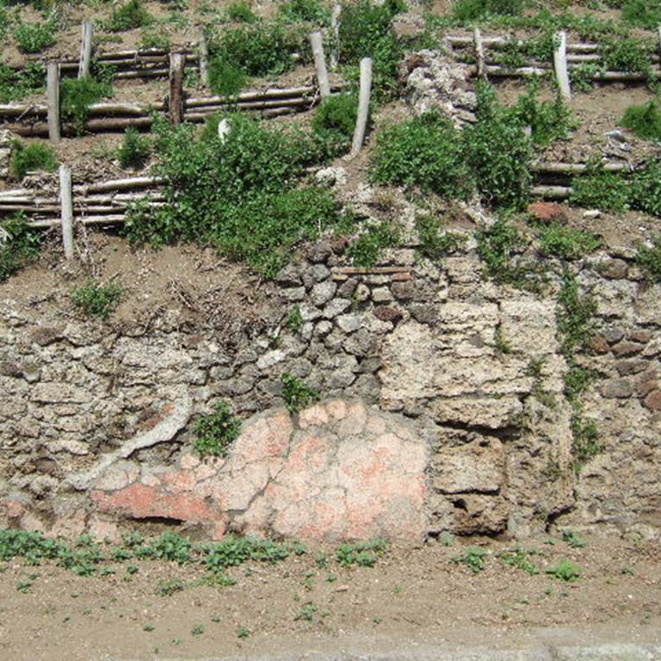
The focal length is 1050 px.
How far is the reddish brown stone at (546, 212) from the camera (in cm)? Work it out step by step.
Edge pixels: (527, 210), (566, 214)
Physical size ≈ 29.7 cm
Apparent size = sqrt((566 - 527)^2 + (214 - 210)^2) = 39 px
Depth = focal length * physical size / apparent size = 1050 * 29.7 / 39 = 799.6 cm
